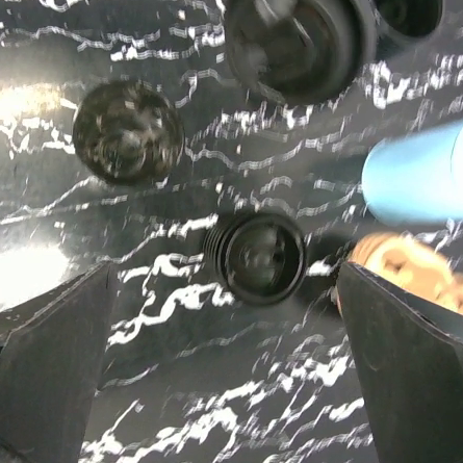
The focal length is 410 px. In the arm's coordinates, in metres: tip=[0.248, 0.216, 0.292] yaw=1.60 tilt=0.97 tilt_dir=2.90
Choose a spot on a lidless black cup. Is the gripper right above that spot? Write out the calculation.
Lidless black cup: pixel (255, 252)
Going straight down, the gripper lands at: (131, 251)
Gap right in the picture ≈ 0.108 m
Gap up in the picture ≈ -0.001 m
Picture right, in the arm's axes = (cos(yaw), sin(yaw)) = (cos(1.60), sin(1.60)) = (-0.029, 1.000)
Picture up, in the arm's axes = (-sin(yaw), cos(yaw)) = (-1.000, -0.029)
Move = gap right * picture right + gap up * picture up = 0.108 * (-0.029, 1.000) + (-0.001) * (-1.000, -0.029) = (-0.002, 0.108) m
Goal = tip + move = (0.248, 0.216) + (-0.002, 0.108) = (0.246, 0.324) m
Length of the move = sqrt((-0.002)^2 + 0.108^2) = 0.108 m
Lined up (within 0.02 m)? 0.108 >= 0.02, so no
